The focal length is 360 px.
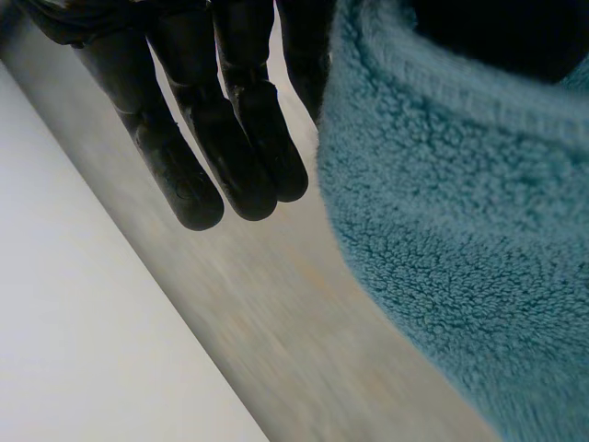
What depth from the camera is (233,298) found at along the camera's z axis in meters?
0.612

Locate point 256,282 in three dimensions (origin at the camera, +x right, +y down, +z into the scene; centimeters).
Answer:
(-6.5, 9.7, 60.5)

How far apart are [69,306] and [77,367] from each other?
93 millimetres

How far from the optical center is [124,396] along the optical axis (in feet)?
1.462

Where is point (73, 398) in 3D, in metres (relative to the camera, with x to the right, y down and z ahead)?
(-0.247, 0.194, 0.398)

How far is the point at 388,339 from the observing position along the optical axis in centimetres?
51.9

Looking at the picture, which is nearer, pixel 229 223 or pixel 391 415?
pixel 391 415

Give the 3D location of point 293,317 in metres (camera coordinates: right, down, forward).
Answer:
(-0.004, 0.148, 0.573)

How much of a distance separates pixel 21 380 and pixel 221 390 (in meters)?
0.268

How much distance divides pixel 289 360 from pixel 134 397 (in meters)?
0.221

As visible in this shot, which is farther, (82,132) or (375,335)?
(82,132)

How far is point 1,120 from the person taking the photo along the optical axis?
0.755 meters

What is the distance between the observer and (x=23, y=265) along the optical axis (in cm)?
47.5

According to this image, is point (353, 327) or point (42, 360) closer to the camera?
point (42, 360)

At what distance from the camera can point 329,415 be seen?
52.4 cm

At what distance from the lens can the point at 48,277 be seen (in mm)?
490

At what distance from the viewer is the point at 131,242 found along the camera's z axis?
703 millimetres

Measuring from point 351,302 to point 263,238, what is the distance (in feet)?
0.597

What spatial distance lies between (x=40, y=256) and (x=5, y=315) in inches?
4.91

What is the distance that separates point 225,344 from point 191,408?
0.384ft

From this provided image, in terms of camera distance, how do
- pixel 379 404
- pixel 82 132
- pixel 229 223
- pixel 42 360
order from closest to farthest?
pixel 42 360 < pixel 379 404 < pixel 229 223 < pixel 82 132

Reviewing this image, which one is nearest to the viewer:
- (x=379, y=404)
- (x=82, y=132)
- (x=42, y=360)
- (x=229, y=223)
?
(x=42, y=360)

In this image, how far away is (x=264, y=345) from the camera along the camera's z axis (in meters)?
0.577
